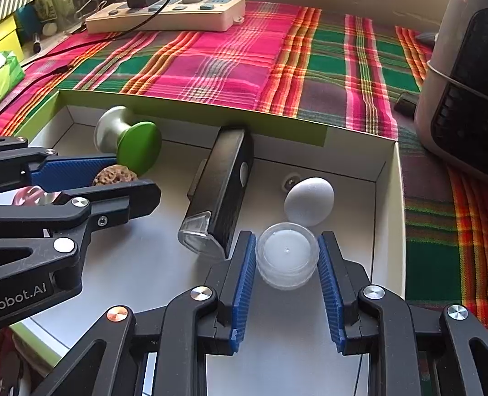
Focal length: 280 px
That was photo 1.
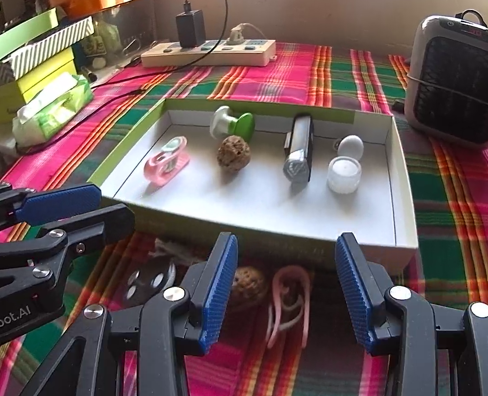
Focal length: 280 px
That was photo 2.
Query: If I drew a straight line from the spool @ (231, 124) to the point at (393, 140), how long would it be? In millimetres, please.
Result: 148 millimetres
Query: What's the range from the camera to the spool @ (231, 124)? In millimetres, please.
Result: 254 millimetres
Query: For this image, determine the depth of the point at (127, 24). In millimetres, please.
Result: 520 millimetres
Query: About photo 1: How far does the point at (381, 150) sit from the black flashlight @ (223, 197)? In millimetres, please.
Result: 84 millimetres
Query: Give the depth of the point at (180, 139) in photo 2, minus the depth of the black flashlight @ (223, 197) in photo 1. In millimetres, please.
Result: 129 millimetres
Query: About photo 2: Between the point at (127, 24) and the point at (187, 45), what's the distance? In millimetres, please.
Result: 220 millimetres
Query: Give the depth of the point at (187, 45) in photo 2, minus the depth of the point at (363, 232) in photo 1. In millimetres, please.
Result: 316 millimetres
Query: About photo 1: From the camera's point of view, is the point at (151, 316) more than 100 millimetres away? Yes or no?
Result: No
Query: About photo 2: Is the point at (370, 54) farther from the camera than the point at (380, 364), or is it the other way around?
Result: The point at (370, 54)
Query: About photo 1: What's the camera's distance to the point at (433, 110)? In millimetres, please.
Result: 136 millimetres
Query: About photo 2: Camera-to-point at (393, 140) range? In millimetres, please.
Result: 215 millimetres
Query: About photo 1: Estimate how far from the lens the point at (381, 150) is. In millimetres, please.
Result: 131 millimetres
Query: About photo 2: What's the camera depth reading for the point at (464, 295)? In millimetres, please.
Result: 138 millimetres
